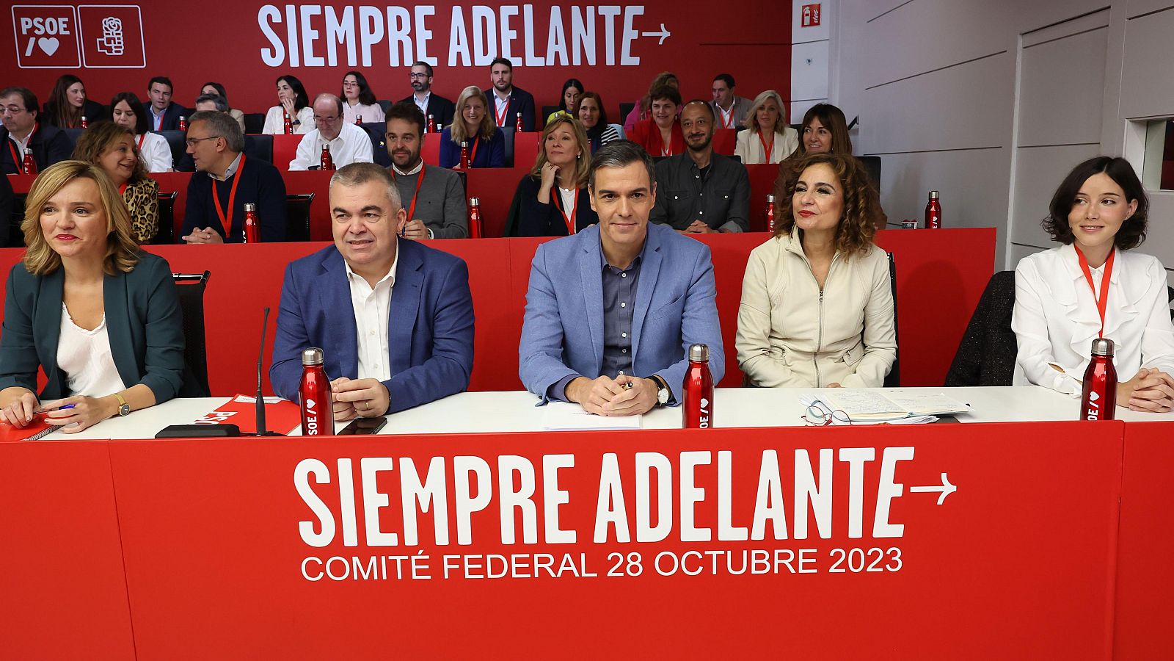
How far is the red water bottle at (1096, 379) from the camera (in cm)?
161.3
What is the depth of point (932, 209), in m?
4.000
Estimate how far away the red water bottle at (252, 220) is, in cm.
374.0
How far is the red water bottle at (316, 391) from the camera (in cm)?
158.5
